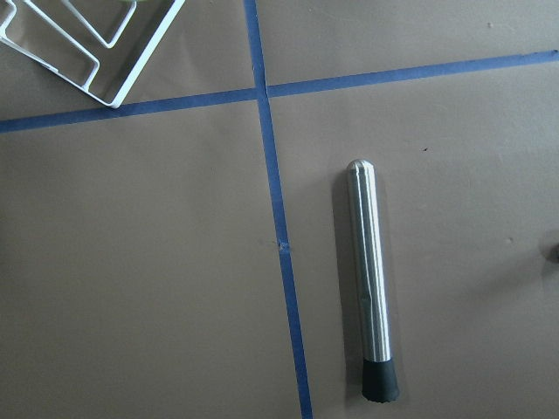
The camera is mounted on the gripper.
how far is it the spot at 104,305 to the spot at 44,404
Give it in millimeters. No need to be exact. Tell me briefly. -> The distance separating the spot at 104,305 and the spot at 44,404 is roughly 102 millimeters.
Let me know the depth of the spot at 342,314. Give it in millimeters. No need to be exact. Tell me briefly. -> The z-distance from the camera to the spot at 342,314 is 364 millimeters.
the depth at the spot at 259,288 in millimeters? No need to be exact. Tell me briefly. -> The spot at 259,288 is at a depth of 357 millimeters.
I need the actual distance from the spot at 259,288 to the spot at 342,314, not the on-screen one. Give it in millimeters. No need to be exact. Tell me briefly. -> The estimated distance from the spot at 342,314 to the spot at 259,288 is 78 millimeters.
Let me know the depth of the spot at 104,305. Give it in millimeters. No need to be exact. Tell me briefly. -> Along the camera's viewing axis, the spot at 104,305 is 348 millimeters out.
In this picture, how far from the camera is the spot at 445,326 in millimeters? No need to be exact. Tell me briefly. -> The distance between the lens and the spot at 445,326 is 371 millimeters.
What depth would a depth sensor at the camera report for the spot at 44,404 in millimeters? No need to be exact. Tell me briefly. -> The spot at 44,404 sits 350 millimeters from the camera.
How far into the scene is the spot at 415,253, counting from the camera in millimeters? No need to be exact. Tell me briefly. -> The spot at 415,253 is at a depth of 364 millimeters.
